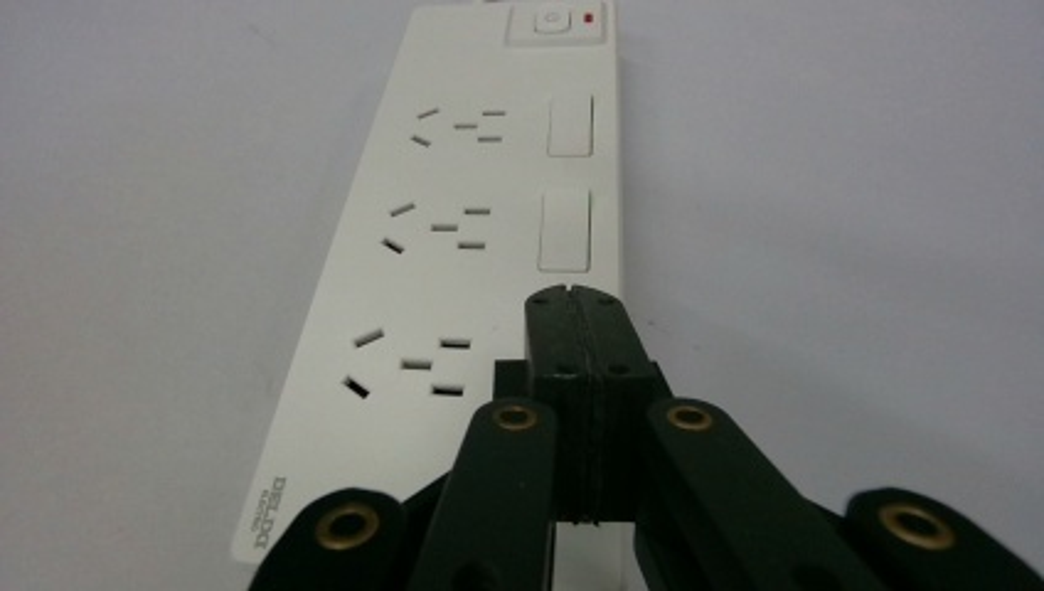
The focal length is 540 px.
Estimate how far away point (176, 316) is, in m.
0.179
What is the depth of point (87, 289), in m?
0.189
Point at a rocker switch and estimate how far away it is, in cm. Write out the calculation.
Position in the image: (562, 227)
Edges: (540, 231), (589, 231)
Apparent size = 589 - 540 = 49 px
True size ~ 1.4 cm
Depth = focal length * true size / apparent size = 540 * 1.4 / 49 = 15.4 cm
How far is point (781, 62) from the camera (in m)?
0.220
